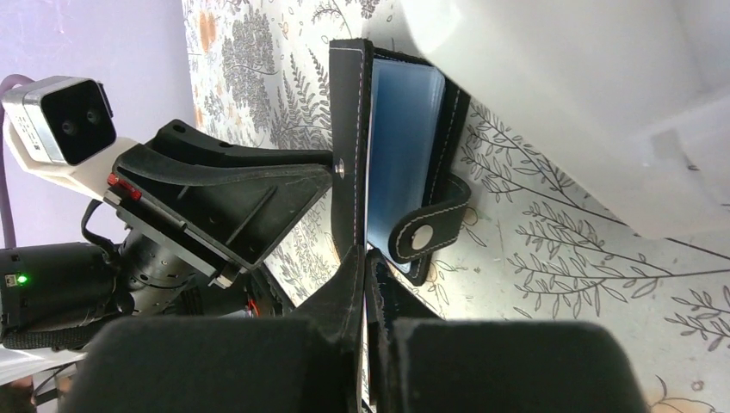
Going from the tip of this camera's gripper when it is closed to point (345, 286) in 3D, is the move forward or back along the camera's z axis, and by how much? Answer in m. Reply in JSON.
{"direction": "back", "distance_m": 0.050}

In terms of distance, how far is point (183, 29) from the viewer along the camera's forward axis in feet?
1.85

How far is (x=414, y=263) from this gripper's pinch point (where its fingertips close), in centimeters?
4.1

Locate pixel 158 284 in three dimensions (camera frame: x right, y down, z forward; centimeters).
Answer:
(-14.9, 5.2, 26.2)

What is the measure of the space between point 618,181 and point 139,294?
0.985 ft

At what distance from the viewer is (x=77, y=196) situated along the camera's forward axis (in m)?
0.58

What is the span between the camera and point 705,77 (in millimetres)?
86

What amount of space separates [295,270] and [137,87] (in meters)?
0.44

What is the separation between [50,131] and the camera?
19.8 cm

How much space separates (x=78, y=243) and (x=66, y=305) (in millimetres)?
42

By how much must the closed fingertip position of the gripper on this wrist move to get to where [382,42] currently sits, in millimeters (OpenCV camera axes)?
(8, -100, 31)

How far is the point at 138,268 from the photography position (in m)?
0.25

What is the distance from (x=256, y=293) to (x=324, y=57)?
0.29 meters

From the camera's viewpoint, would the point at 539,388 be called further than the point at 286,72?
No

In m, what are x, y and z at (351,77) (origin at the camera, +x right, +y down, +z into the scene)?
(-0.006, -0.050, 0.139)

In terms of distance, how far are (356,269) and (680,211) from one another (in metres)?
0.08

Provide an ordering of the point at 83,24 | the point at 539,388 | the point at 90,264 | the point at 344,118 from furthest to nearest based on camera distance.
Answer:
the point at 83,24
the point at 90,264
the point at 344,118
the point at 539,388

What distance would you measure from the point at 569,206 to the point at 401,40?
0.341 feet

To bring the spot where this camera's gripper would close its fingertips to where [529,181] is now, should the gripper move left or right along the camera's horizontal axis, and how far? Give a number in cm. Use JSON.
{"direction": "right", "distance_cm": 5.7}

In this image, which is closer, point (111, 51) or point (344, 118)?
point (344, 118)

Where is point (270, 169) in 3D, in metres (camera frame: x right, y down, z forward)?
(-0.055, -0.023, 0.211)

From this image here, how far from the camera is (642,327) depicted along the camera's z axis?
10.8 cm

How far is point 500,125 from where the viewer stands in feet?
0.44

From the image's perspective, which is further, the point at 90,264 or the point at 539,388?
the point at 90,264

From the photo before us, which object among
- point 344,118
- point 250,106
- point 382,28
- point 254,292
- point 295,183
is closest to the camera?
point 344,118

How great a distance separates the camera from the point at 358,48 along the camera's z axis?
132 millimetres

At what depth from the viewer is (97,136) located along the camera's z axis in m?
0.23
